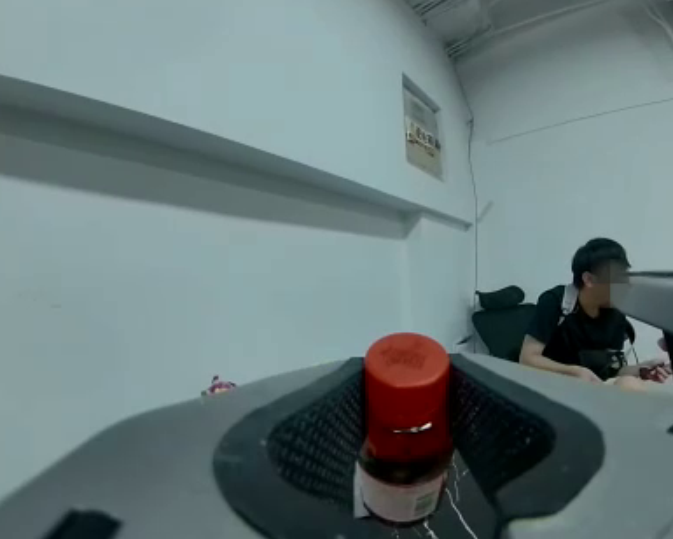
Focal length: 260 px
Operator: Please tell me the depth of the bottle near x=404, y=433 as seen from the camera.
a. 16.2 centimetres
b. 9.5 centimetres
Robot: b. 9.5 centimetres
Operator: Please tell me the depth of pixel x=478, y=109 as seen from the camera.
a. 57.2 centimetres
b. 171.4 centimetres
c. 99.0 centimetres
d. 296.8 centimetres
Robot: b. 171.4 centimetres
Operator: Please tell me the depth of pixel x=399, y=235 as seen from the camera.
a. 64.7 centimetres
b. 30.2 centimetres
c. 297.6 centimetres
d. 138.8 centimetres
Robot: d. 138.8 centimetres
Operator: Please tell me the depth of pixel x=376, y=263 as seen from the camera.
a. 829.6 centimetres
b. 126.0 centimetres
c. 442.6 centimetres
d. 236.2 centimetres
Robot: b. 126.0 centimetres
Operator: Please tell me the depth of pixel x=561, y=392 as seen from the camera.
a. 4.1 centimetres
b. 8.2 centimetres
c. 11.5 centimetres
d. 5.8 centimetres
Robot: d. 5.8 centimetres
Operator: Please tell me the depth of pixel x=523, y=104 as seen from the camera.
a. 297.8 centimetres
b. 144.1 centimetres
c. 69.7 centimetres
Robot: b. 144.1 centimetres
